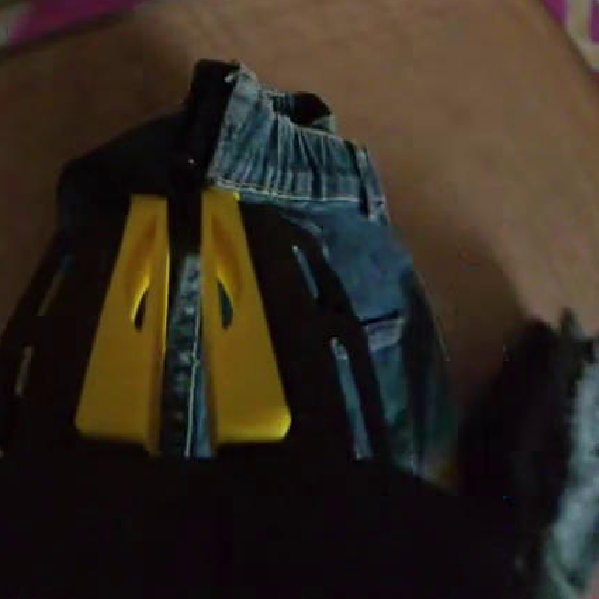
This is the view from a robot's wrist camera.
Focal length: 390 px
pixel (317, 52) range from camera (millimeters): 427
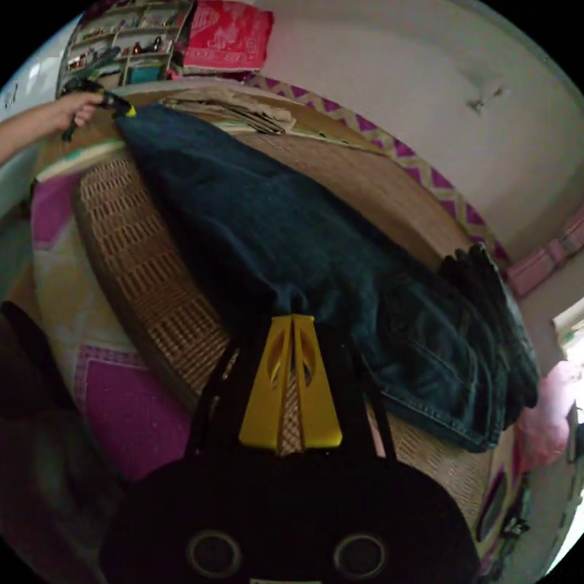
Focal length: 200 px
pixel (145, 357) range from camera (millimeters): 131
